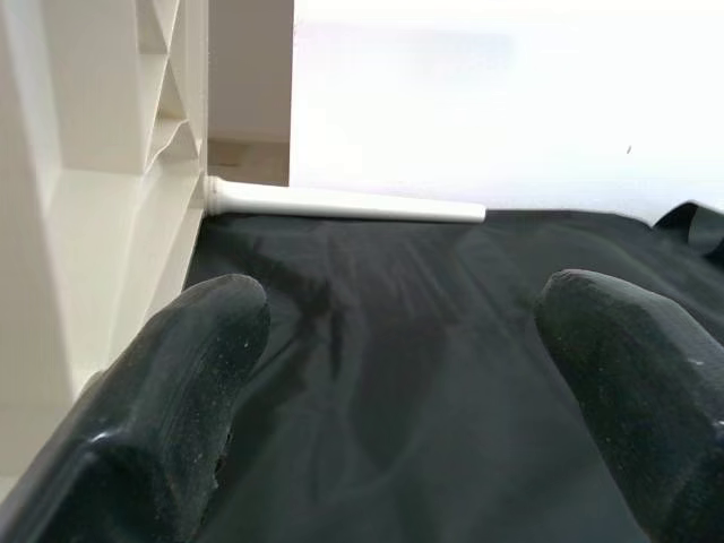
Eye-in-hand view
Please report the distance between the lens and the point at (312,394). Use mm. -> I'd say 352 mm.
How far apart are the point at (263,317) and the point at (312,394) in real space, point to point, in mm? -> ~270 mm
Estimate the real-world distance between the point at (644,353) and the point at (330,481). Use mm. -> Close to 250 mm.
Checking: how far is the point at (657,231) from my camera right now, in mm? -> I'd estimate 776 mm.
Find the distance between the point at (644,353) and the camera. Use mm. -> 68 mm.
